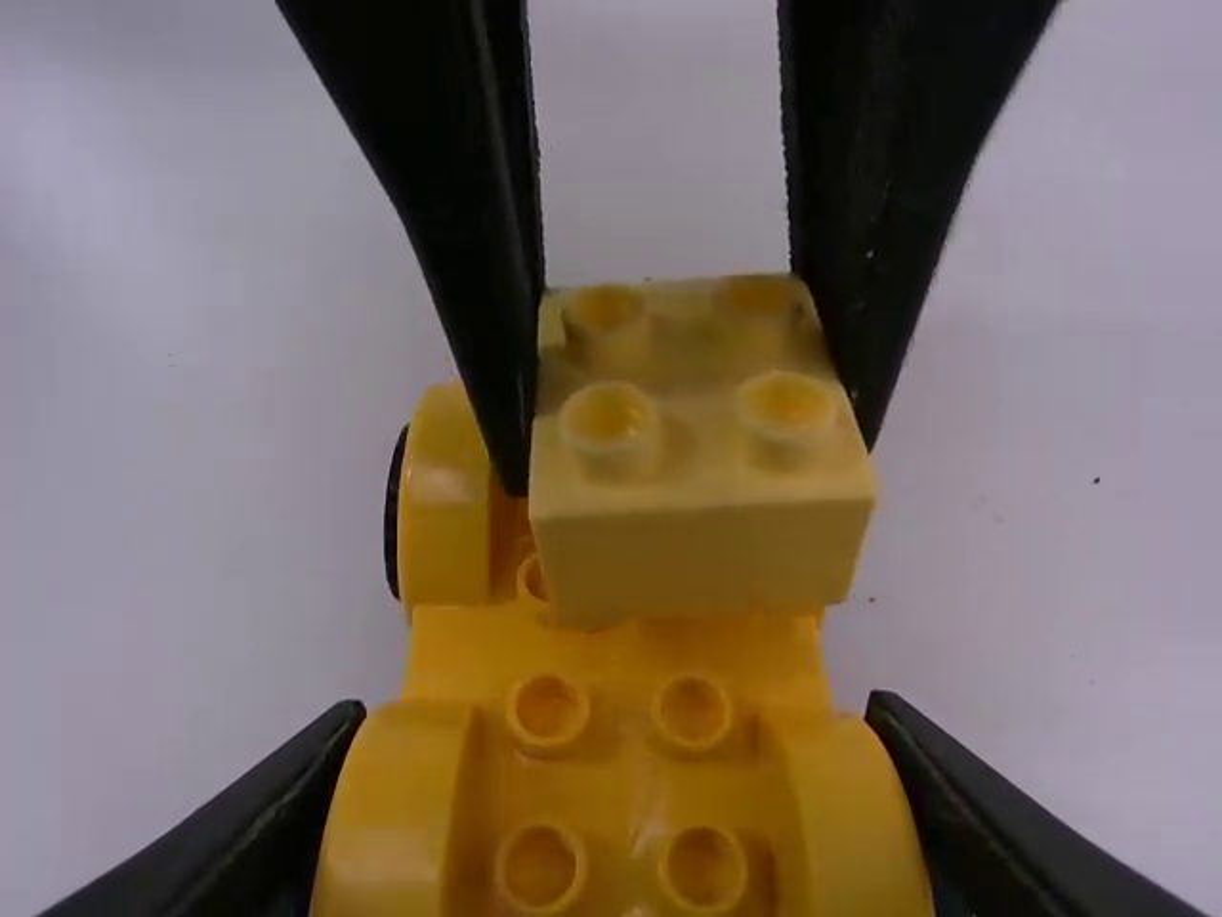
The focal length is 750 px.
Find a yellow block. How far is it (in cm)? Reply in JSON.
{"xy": [701, 478], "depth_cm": 7.5}
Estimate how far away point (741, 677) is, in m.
0.093
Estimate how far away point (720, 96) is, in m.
0.201
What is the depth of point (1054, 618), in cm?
12.4
